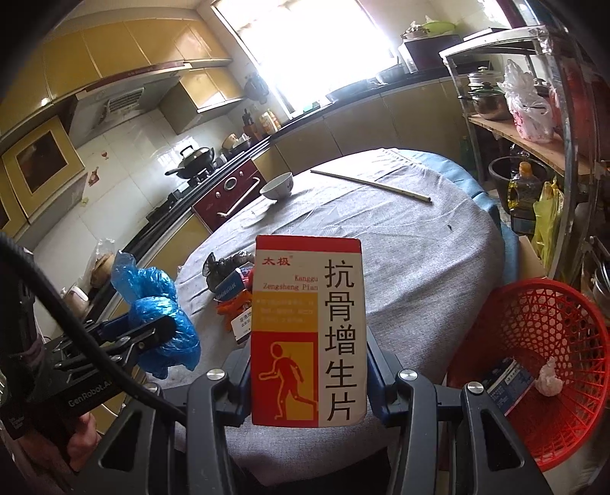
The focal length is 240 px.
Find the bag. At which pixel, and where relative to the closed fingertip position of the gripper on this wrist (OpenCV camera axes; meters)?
(219, 272), offset (-0.182, -0.029, 0.321)

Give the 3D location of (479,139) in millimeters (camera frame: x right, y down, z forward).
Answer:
(753, -569, 715)

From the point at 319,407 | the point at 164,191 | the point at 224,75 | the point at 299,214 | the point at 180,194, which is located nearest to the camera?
the point at 319,407

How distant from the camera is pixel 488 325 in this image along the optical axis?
22.9cm

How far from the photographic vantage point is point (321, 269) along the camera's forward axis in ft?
0.311

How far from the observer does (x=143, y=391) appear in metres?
0.050

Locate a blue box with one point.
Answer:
(509, 382)

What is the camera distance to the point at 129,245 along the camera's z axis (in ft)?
3.518

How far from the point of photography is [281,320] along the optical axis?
3.52 inches

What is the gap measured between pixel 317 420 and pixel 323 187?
61.3 cm

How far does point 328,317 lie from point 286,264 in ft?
0.090

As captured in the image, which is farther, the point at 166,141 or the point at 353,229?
the point at 166,141

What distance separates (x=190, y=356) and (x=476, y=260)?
11.94 inches

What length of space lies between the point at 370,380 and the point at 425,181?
418 millimetres

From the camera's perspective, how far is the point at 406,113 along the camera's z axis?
1173 mm

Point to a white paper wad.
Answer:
(549, 380)

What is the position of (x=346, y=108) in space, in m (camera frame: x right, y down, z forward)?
(0.248, -1.059, 1.279)

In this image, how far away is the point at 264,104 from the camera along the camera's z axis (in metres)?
1.819

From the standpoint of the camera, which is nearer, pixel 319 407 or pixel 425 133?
pixel 319 407

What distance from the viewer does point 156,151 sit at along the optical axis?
4.223ft
